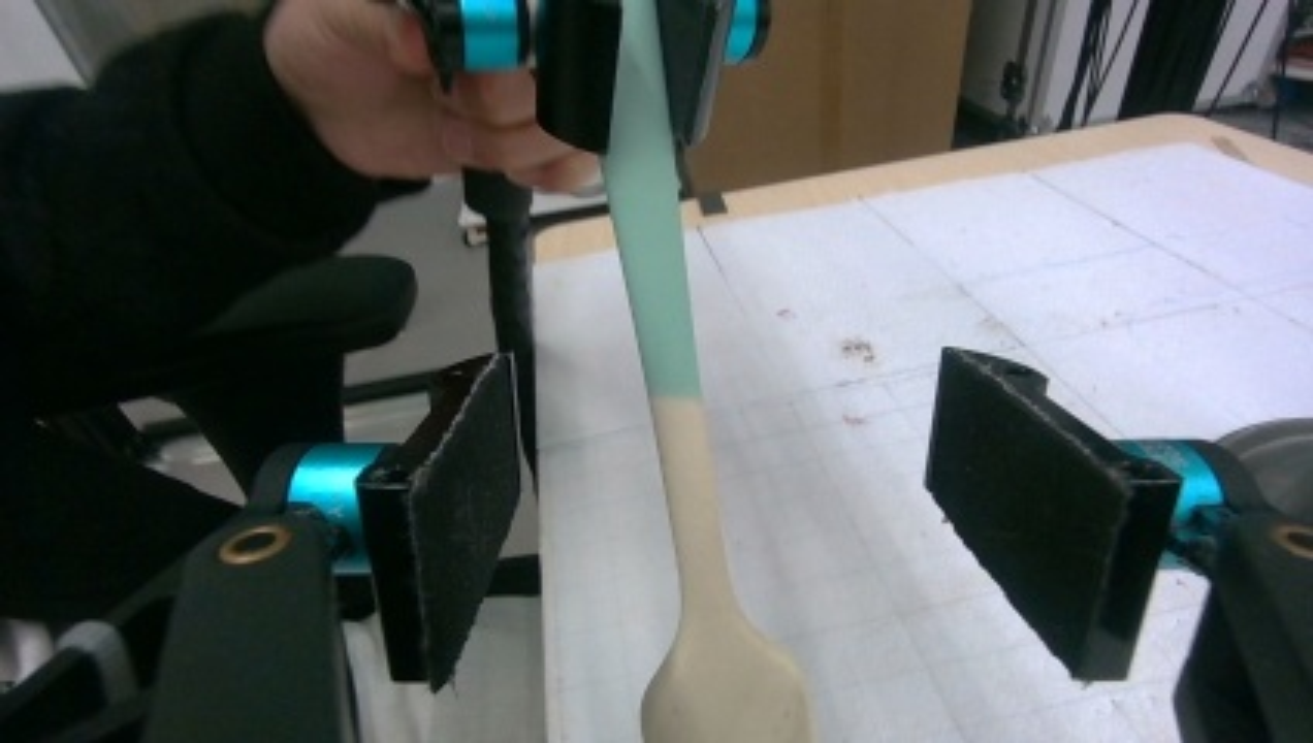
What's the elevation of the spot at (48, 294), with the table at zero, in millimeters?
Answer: It's 106 mm up.
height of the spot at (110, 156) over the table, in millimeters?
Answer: Its height is 156 mm.
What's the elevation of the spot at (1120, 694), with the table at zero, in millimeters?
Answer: Its height is 0 mm.
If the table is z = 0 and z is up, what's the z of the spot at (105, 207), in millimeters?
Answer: It's 138 mm up.
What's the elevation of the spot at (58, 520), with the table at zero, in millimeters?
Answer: Its height is 32 mm.
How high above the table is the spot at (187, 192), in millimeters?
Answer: Its height is 142 mm.
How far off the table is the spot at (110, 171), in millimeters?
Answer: It's 151 mm up.
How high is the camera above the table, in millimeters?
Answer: The camera is at 213 mm.
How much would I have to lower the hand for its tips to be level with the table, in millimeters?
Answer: The tips are 141 mm up.
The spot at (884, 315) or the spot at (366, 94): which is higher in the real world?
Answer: It's the spot at (366, 94).
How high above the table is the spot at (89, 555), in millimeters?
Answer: Its height is 15 mm.
